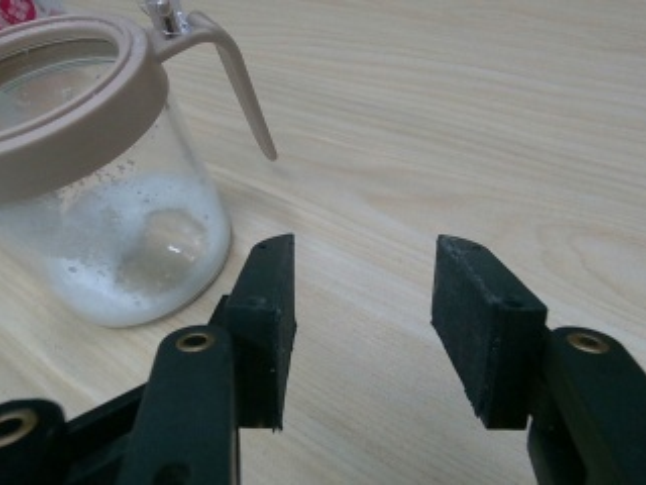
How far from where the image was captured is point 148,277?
0.161 m

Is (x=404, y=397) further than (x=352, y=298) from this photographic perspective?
No

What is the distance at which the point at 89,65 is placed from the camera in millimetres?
159

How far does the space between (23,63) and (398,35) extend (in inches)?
8.92

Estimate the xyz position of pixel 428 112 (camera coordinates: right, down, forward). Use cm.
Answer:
(5.9, -7.2, 24.3)

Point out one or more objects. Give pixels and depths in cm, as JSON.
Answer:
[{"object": "jar", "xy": [83, 213], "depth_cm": 13.1}]

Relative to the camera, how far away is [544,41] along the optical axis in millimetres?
272

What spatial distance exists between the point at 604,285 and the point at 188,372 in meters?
0.163

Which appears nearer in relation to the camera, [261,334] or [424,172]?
[261,334]

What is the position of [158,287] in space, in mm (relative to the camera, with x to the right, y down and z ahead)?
(-62, 17, 167)

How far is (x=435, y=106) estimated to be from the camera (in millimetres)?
246

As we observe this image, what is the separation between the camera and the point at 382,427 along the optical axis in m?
0.145

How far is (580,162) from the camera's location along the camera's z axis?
0.672ft

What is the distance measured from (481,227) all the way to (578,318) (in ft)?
0.172

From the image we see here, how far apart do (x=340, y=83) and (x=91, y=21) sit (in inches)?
6.00

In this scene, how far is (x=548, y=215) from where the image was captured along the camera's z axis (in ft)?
0.619

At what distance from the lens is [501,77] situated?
254 mm

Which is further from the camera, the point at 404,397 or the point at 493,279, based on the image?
the point at 404,397
